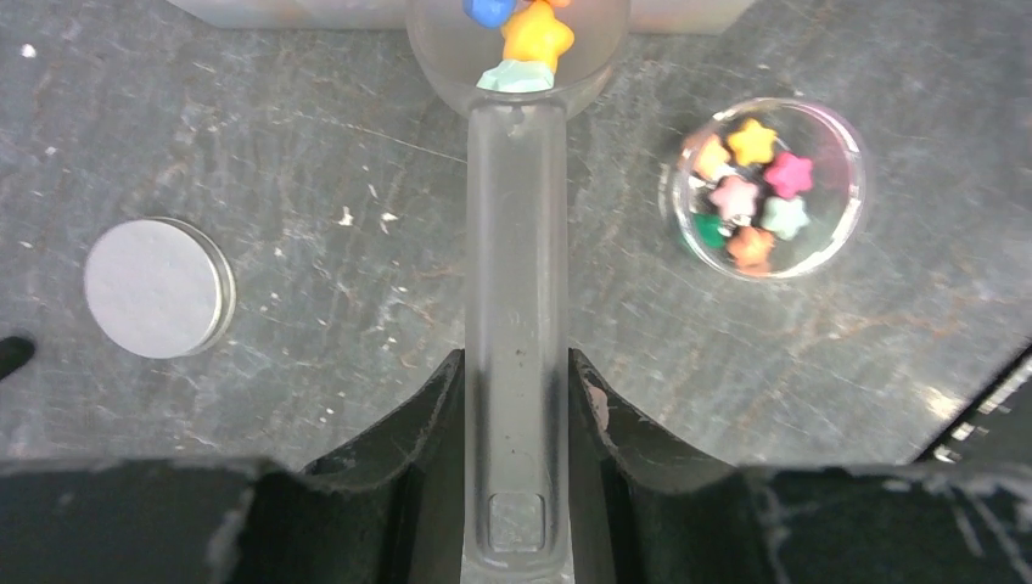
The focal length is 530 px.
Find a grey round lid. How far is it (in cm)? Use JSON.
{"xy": [160, 276], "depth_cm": 30.4}
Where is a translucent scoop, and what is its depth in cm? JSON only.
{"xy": [517, 346], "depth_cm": 12.2}
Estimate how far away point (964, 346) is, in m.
0.30
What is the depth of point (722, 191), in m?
0.28
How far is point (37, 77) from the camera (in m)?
0.30
